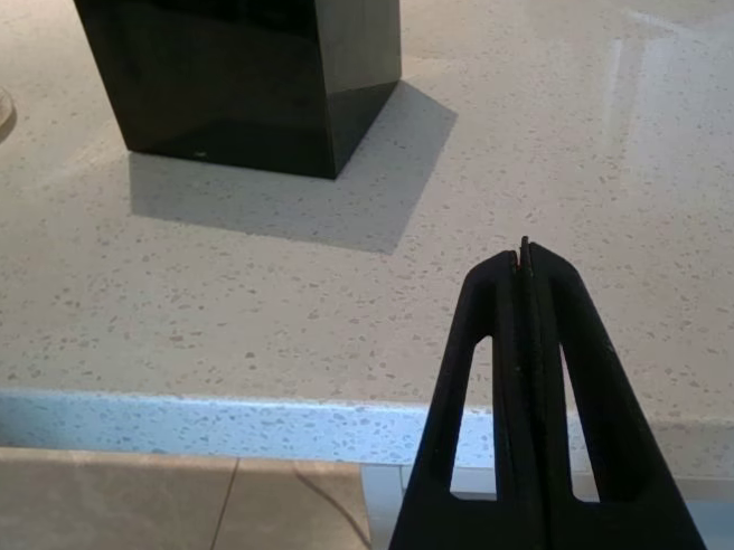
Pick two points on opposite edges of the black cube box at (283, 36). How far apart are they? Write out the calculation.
True span ≈ 17.0 cm
Edge pixels: (87, 36), (398, 36)
Apparent span = 398 - 87 = 311 px
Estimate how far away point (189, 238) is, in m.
0.35
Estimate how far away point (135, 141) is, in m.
0.41
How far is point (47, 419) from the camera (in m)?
0.29
